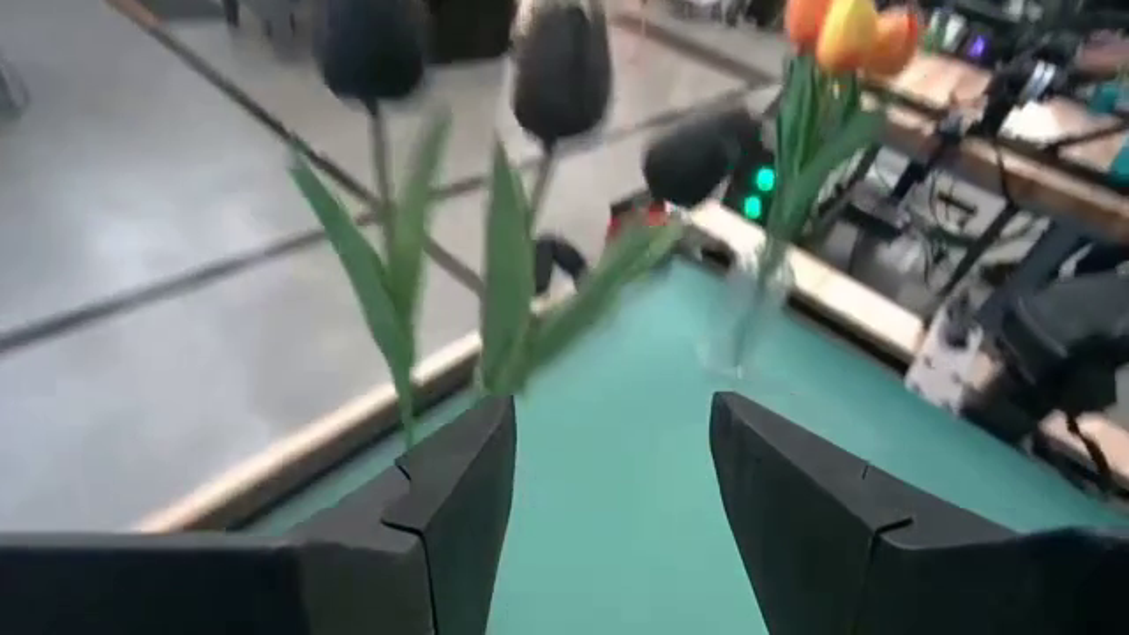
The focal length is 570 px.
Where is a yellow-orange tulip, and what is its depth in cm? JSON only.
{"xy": [849, 32], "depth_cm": 34.6}
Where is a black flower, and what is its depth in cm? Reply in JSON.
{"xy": [561, 85], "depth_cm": 17.9}
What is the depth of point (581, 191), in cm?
256.5
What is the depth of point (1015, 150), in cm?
129.8
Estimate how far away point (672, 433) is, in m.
0.48
